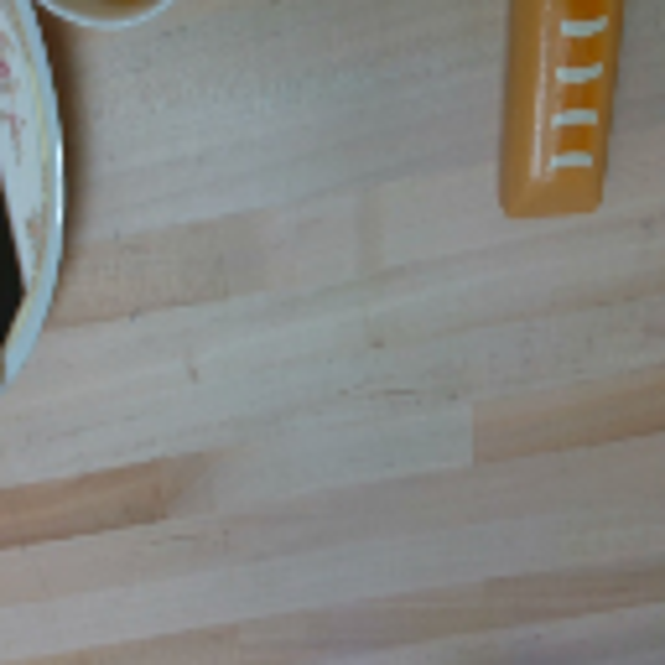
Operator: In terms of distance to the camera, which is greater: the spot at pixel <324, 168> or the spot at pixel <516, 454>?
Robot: The spot at pixel <516, 454>
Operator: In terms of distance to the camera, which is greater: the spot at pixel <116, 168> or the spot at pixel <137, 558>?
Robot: The spot at pixel <137, 558>
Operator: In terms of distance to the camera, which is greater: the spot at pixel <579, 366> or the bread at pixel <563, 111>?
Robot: The spot at pixel <579, 366>
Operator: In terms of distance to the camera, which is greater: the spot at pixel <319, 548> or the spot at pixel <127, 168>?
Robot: The spot at pixel <319, 548>
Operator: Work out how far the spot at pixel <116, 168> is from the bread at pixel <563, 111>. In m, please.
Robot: 0.224 m
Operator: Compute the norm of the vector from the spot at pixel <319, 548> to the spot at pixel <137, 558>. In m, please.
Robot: 0.120 m
